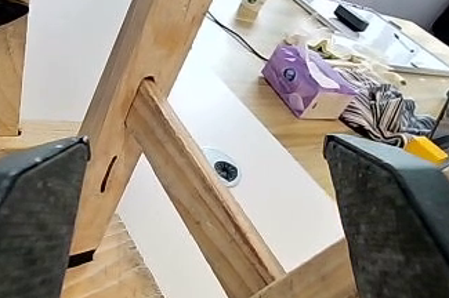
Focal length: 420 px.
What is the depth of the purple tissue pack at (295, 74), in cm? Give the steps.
True span ≈ 14.4 cm
Endpoints: (272, 54), (339, 113)
Span in pixels = sqrt((339 - 272)^2 + (113 - 54)^2) = 89 px
Depth = focal length * true span / span in pixels = 420 * 14.4 / 89 = 68.0 cm
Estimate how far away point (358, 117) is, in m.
0.690
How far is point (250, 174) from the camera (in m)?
0.452
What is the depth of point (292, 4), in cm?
123.9
